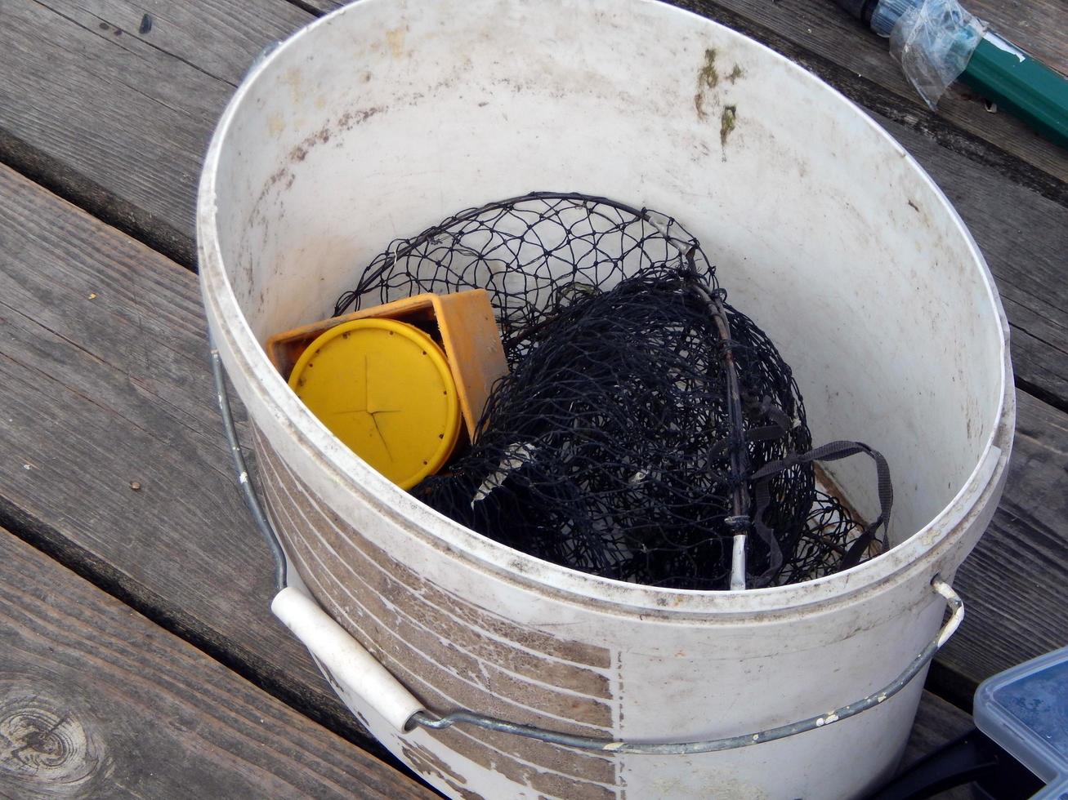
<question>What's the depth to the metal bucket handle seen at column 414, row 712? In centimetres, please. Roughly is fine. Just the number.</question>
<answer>75</answer>
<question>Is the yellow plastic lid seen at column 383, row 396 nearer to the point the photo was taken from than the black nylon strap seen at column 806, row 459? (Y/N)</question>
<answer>N</answer>
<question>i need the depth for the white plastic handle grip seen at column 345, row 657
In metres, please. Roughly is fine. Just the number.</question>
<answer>0.76</answer>
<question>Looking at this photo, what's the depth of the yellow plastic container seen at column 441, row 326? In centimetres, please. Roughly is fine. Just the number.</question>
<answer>85</answer>
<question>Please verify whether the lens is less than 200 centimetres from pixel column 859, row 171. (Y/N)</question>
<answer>Y</answer>
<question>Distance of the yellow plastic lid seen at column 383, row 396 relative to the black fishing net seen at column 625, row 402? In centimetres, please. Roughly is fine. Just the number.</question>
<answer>13</answer>
